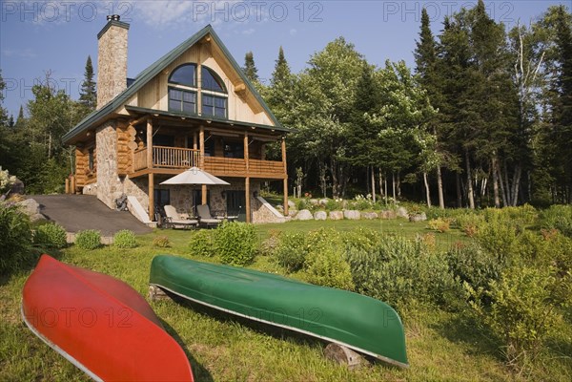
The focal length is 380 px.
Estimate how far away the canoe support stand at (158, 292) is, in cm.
625.4
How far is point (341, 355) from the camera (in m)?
3.90
